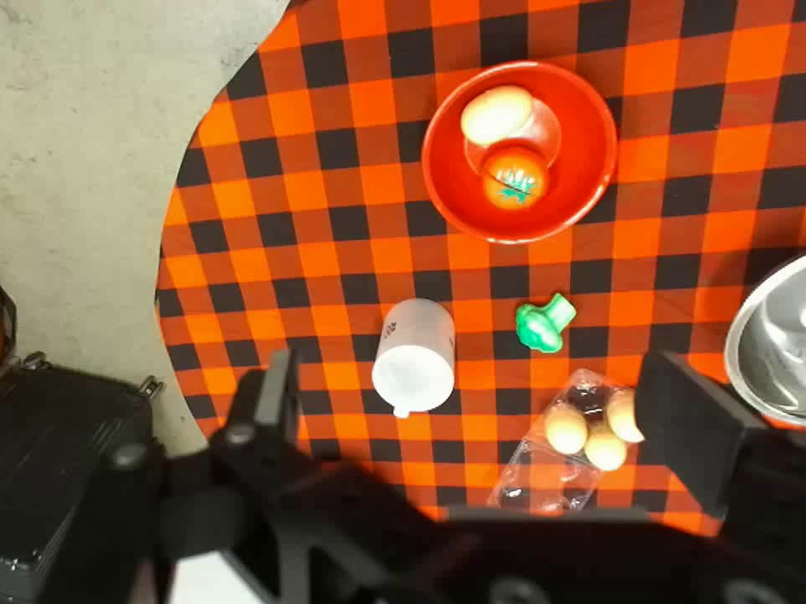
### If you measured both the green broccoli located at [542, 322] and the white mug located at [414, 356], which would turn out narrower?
the green broccoli

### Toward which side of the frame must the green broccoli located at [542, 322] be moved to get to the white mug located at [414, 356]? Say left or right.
left

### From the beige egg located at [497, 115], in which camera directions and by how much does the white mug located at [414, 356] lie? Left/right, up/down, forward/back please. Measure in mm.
65 mm left / 218 mm down / 75 mm forward

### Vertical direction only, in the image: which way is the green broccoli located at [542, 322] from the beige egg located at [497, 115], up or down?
down

